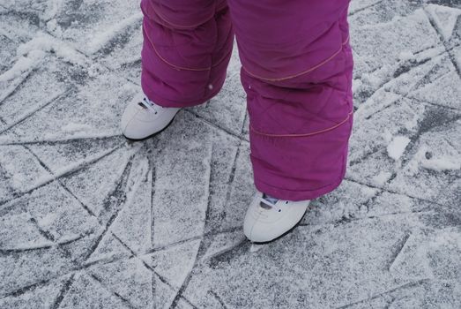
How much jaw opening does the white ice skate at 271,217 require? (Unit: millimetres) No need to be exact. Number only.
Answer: 71
